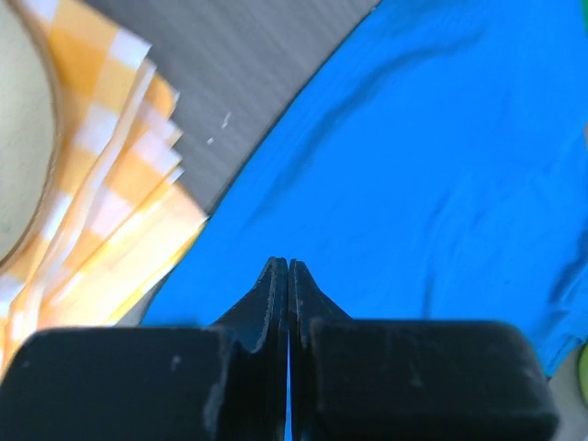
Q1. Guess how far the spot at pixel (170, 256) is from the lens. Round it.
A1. 0.24 m

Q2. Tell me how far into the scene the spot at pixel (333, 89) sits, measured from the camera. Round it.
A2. 0.27 m

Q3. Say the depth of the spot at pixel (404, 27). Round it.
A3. 0.27 m

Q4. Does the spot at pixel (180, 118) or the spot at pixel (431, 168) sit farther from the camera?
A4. the spot at pixel (431, 168)

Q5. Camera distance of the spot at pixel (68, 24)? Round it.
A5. 0.17 m

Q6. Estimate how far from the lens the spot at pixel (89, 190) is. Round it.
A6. 0.19 m

